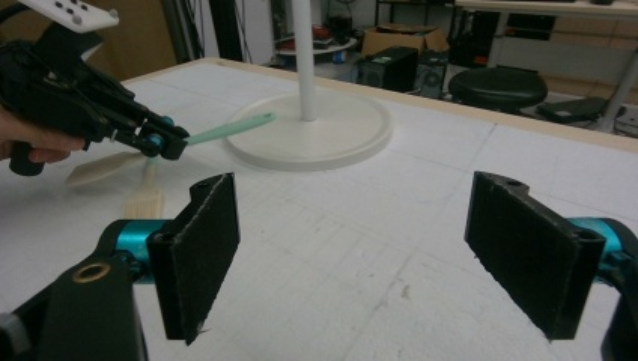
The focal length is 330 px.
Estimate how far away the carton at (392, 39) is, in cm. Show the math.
Actual size ≈ 65.7 cm
Edge pixels: (362, 41), (445, 36)
Apparent size = sqrt((445 - 362)^2 + (41 - 36)^2) = 83 px
Depth = focal length * actual size / apparent size = 330 * 65.7 / 83 = 261.2 cm
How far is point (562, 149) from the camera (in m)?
0.352
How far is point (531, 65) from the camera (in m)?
1.677
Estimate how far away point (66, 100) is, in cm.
24.3
